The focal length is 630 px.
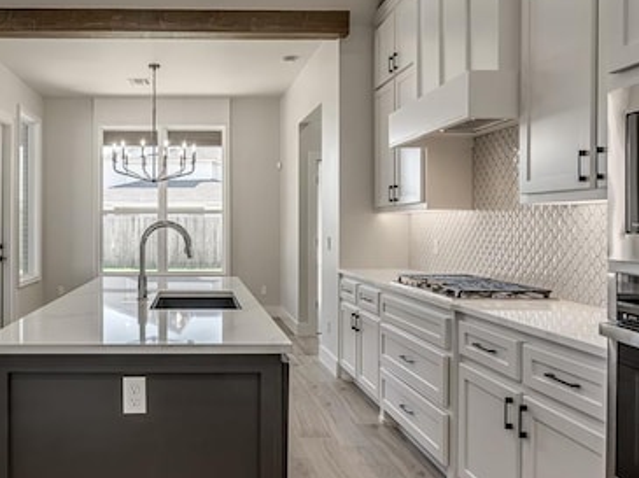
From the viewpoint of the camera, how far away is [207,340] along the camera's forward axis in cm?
199

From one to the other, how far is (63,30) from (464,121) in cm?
337

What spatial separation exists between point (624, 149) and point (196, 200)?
6858mm

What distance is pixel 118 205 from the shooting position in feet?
26.2

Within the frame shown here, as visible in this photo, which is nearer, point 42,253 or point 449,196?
point 449,196

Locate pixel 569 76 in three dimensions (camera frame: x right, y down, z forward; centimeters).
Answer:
(93, -62, 255)

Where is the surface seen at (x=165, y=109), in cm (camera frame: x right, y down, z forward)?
(-200, -168, 795)

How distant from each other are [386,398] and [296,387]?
1.09m

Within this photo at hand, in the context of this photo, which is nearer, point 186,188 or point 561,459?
point 561,459

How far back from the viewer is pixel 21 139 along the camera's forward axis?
7166mm

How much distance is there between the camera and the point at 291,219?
759cm

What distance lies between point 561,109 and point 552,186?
0.30 meters

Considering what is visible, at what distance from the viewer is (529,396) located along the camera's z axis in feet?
7.99

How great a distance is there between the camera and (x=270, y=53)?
6071 millimetres

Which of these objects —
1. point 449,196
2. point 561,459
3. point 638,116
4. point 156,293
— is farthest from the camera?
point 449,196

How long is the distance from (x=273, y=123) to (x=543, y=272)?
5.46m

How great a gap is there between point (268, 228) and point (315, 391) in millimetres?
3749

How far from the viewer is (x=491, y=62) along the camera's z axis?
9.85 ft

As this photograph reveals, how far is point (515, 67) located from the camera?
9.59ft

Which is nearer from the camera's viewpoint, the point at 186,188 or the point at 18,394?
the point at 18,394

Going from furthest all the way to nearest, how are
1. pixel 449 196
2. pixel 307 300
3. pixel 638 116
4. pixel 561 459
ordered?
pixel 307 300, pixel 449 196, pixel 561 459, pixel 638 116

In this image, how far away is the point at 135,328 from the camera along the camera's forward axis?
7.14 ft

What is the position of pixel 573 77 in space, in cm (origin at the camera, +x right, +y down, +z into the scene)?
(93, -61, 253)
